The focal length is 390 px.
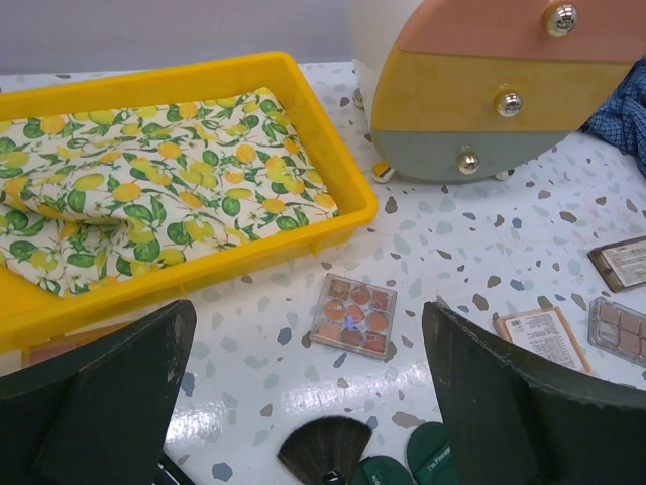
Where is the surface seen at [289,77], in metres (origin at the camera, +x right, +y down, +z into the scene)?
(-0.046, -0.191, 0.445)

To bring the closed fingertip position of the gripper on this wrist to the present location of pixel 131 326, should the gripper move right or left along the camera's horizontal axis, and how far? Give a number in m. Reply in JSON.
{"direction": "left", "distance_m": 0.049}

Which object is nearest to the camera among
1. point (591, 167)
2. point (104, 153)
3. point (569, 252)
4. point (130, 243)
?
point (130, 243)

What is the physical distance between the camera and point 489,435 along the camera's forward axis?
0.292ft

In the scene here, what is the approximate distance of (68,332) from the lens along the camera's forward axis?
0.326 m

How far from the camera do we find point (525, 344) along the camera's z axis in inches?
14.38

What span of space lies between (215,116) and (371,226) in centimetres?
21.7

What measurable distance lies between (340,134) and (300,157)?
0.079 meters

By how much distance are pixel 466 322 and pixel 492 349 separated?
0.022 metres

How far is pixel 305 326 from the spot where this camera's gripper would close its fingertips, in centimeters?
21.7

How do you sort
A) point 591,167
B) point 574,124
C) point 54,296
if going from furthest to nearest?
point 591,167
point 574,124
point 54,296

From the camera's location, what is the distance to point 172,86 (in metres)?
0.428

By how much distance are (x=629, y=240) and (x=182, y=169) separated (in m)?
0.495

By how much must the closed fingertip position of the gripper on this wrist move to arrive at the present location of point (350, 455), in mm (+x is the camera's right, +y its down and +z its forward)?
(25, 138, 156)

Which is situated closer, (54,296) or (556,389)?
(556,389)

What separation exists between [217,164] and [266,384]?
22.2 cm

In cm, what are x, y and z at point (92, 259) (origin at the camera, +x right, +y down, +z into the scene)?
(-20.8, 1.2, 34.3)

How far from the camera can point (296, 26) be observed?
522 millimetres

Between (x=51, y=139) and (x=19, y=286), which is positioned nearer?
(x=19, y=286)

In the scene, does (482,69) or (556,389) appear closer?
(556,389)

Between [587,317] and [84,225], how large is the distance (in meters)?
0.502

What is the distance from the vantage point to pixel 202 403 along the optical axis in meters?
0.316

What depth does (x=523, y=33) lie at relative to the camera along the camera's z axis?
0.954 feet

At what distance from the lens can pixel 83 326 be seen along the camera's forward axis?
33.2 centimetres

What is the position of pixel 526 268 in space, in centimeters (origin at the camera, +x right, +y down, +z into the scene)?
(21.3, 2.4, 42.3)

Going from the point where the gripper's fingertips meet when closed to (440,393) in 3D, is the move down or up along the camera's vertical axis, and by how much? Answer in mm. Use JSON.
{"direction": "down", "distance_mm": 23}

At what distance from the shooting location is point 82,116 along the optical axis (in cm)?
40.4
